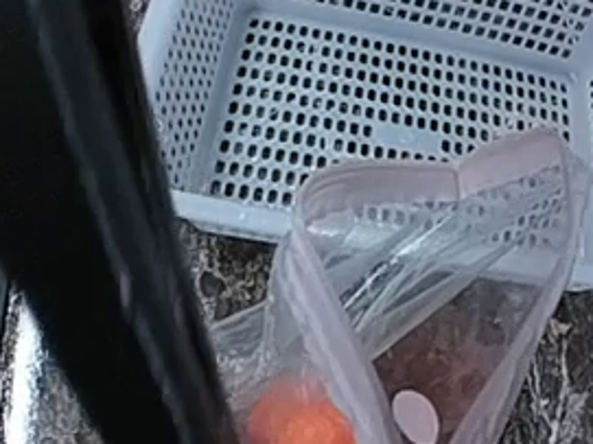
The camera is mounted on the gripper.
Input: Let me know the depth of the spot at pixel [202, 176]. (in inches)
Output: 19.2
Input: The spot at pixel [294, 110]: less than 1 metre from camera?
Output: yes
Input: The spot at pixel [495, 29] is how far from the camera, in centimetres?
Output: 55.2
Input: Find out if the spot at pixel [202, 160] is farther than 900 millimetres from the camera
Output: no
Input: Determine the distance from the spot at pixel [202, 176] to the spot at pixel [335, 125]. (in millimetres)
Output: 103
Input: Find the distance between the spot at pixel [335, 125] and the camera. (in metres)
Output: 0.525
